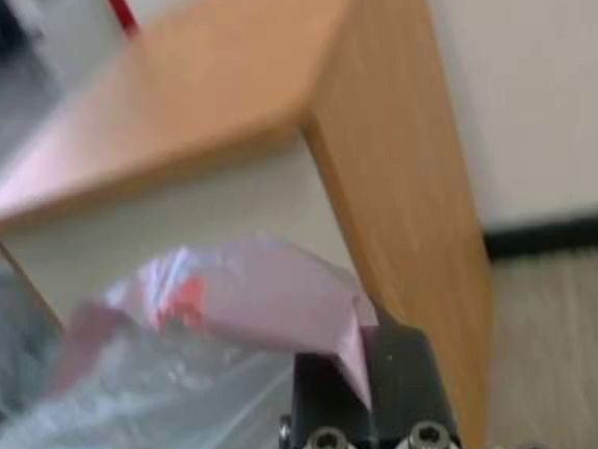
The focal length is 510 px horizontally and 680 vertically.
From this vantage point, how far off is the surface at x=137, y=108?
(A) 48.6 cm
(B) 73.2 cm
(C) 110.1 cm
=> (A)
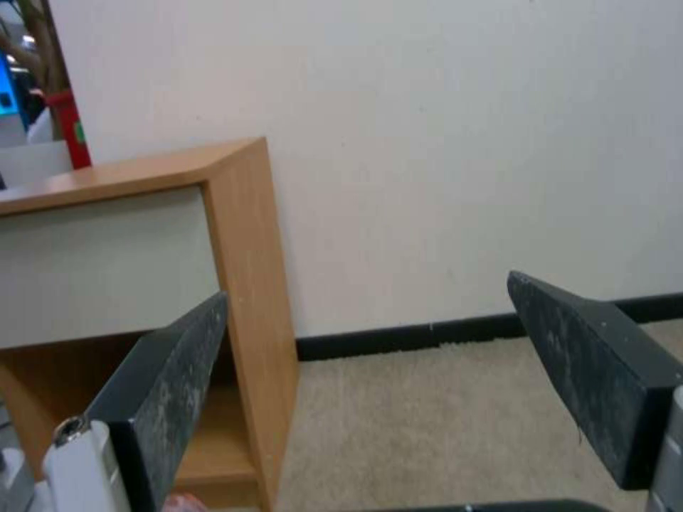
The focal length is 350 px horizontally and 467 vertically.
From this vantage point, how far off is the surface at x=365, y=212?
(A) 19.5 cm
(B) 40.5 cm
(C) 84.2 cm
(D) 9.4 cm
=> (C)
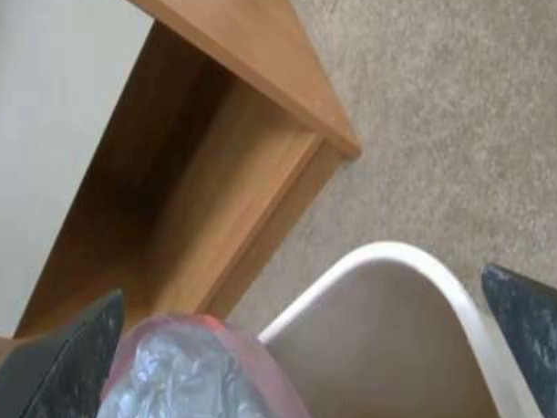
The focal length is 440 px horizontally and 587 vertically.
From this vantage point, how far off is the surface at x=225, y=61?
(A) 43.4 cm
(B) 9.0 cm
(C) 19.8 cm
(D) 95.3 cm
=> (A)
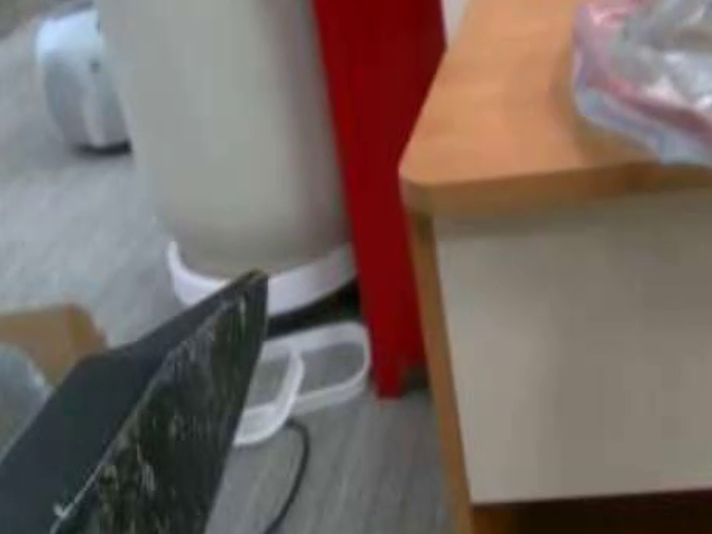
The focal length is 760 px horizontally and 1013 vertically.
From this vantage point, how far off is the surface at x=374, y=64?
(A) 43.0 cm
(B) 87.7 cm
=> (B)
